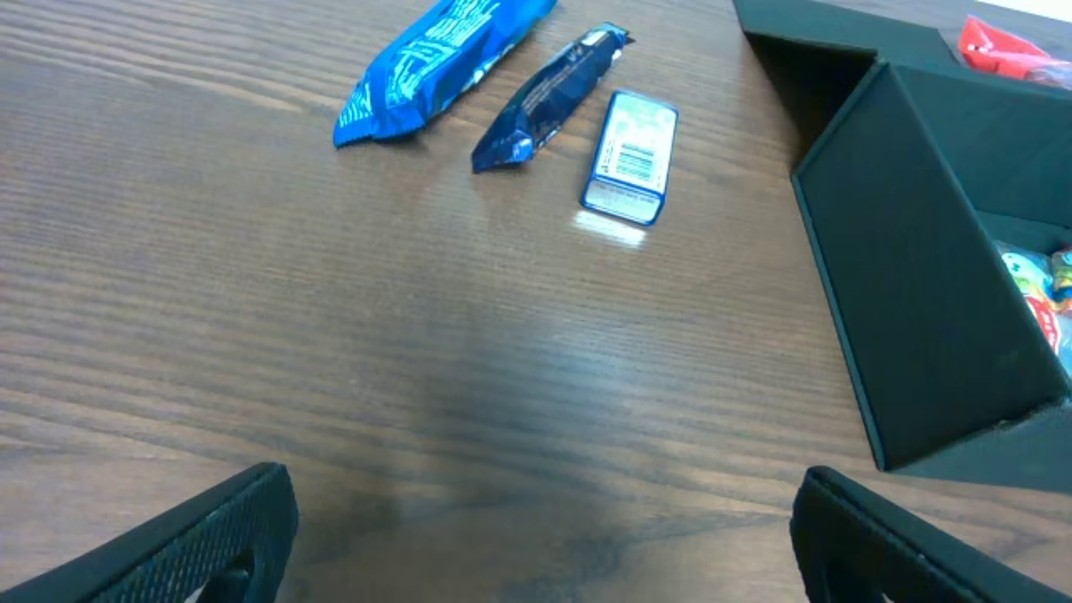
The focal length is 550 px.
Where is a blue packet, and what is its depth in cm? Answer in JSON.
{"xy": [530, 119], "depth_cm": 26.8}
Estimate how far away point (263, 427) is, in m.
0.192
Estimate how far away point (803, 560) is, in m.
0.093
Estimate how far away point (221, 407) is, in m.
0.193
